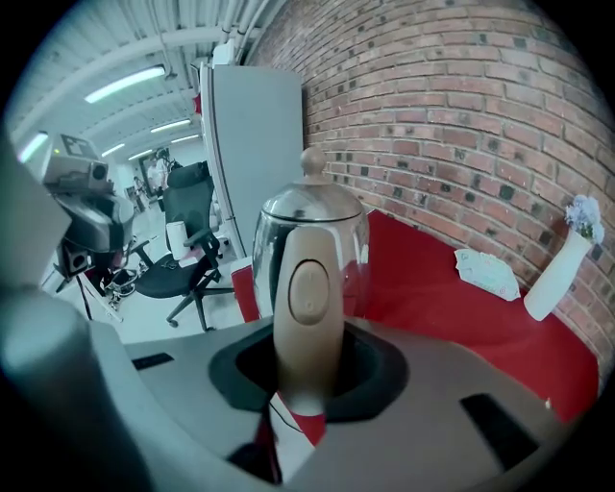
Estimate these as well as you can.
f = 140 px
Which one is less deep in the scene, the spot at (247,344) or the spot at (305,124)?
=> Looks like the spot at (247,344).
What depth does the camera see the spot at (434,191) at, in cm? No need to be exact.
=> Depth: 39 centimetres.
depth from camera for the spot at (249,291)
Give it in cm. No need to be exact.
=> It's about 28 centimetres away.
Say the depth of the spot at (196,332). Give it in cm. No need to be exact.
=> Close to 81 centimetres.
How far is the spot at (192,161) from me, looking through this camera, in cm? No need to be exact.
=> It's roughly 384 centimetres from the lens.
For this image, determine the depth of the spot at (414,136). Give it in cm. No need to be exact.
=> 37 centimetres from the camera.
